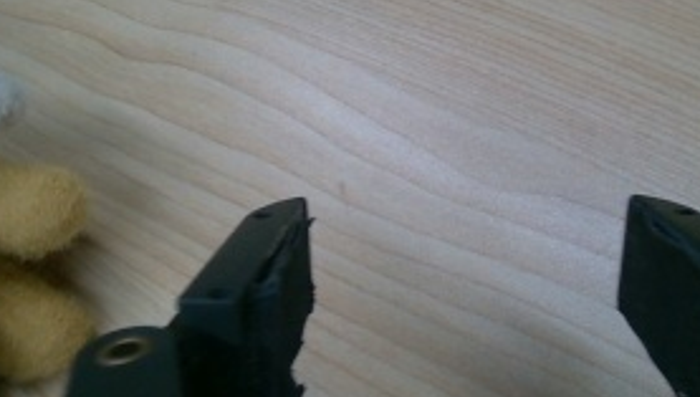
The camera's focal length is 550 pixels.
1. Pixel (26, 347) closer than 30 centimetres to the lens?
yes
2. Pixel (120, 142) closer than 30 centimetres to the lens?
yes
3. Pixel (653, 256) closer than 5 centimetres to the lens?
no
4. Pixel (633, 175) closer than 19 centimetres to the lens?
yes
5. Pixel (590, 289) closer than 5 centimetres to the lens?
no
